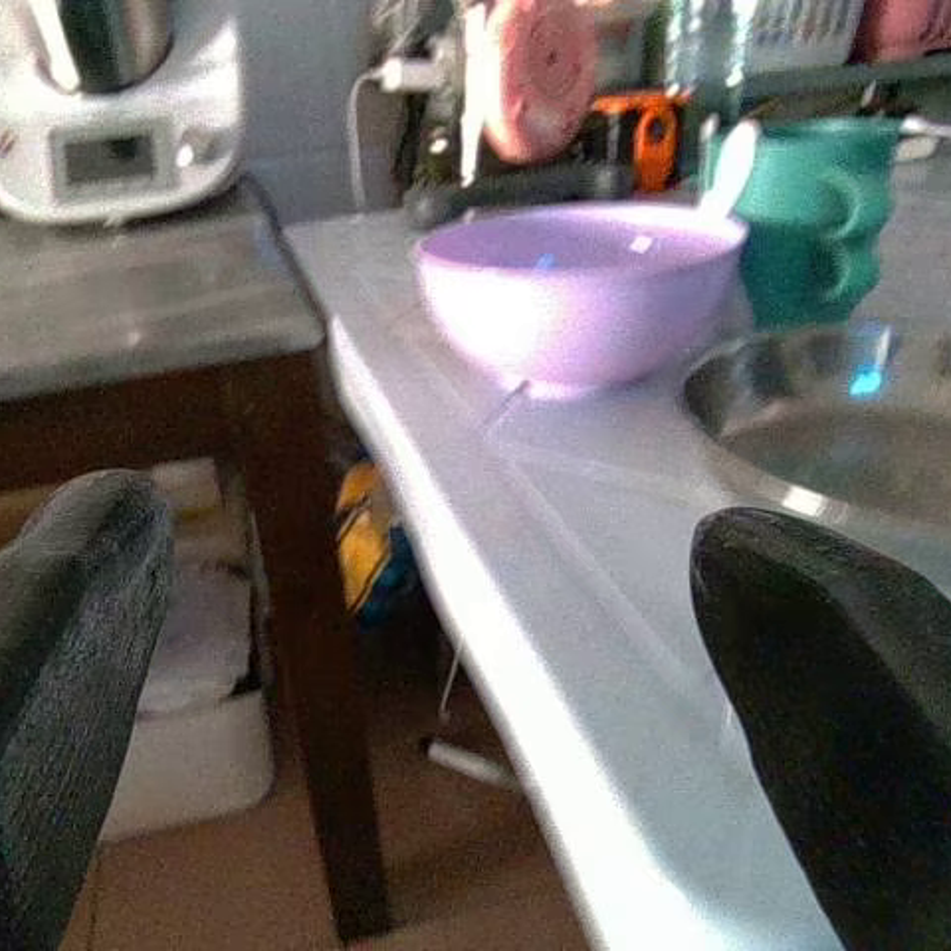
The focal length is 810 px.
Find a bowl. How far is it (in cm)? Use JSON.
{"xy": [583, 290], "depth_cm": 30.5}
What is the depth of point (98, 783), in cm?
7.8
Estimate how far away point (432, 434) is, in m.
0.34
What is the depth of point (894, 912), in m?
0.07
